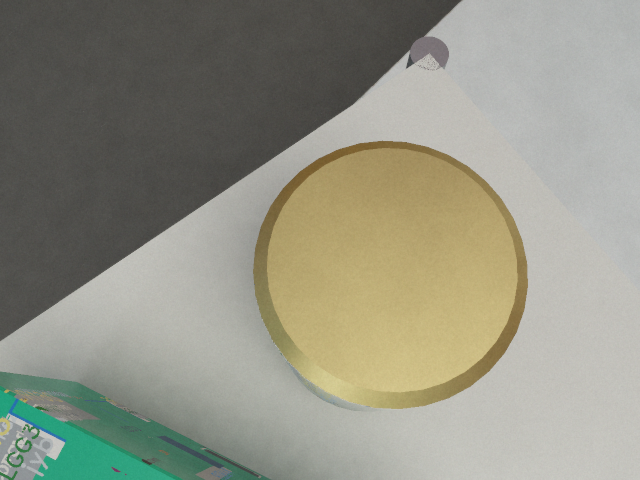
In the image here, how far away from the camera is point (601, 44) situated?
0.76 metres

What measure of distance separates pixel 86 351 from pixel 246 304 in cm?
7.1

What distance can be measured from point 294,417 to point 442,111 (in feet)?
0.51

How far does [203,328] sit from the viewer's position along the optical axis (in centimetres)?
27.1

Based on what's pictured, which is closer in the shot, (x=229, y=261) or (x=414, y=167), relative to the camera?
(x=414, y=167)

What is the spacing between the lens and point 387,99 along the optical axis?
0.985 ft

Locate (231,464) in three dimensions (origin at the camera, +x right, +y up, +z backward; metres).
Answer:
(-0.034, -0.087, -0.242)

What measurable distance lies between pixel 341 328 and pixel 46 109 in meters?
1.59

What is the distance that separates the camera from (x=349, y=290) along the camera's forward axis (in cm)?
16.4

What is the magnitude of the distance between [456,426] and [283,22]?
4.945 ft

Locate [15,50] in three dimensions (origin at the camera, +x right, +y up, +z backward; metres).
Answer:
(-0.773, 0.481, -1.596)

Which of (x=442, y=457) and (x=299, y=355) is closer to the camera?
(x=299, y=355)

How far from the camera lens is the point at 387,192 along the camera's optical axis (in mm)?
171

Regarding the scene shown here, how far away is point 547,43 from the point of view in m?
0.76

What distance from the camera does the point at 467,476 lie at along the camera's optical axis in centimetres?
25.5

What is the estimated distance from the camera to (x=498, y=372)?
0.873ft

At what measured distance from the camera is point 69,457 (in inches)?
6.77

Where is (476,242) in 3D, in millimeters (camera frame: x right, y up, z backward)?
(42, -1, -167)

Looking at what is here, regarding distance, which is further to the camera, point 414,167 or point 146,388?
point 146,388

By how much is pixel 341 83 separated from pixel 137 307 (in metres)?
1.37

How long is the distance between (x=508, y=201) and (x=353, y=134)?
0.08m
